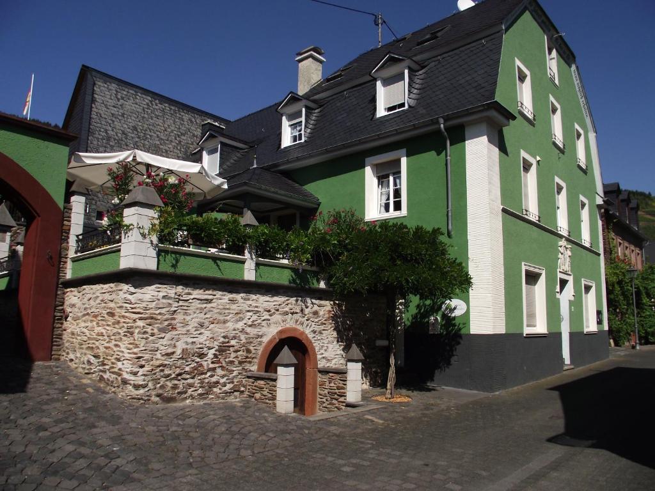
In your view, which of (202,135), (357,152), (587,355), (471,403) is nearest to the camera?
(471,403)

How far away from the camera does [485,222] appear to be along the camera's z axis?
12.4m

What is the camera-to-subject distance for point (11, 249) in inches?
575

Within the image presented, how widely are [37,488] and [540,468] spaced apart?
18.3ft

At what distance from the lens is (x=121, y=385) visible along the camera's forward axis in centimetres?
848

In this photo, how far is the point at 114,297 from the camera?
894 cm

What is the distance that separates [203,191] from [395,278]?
5.26m

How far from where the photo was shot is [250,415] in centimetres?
849

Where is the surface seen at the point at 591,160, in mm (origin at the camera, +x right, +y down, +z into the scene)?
(11025, -3541, 21703)

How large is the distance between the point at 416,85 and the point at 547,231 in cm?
601

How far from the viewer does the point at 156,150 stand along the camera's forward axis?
69.0 ft

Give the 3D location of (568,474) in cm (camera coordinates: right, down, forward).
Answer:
(279, 265, 601)

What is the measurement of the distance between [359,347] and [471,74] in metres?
7.69

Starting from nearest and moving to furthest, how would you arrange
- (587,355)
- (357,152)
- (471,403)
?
(471,403)
(357,152)
(587,355)

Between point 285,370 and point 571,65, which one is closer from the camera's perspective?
point 285,370

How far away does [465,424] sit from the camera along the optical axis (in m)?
8.75

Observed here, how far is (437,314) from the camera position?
13.0m

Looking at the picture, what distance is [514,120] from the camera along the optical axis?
560 inches

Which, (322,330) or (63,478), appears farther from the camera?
(322,330)

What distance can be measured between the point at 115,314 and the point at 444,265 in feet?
20.5

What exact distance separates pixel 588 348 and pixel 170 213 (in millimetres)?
16090

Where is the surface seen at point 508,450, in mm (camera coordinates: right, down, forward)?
(2482, 2806, 7109)

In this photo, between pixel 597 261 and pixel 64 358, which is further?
pixel 597 261
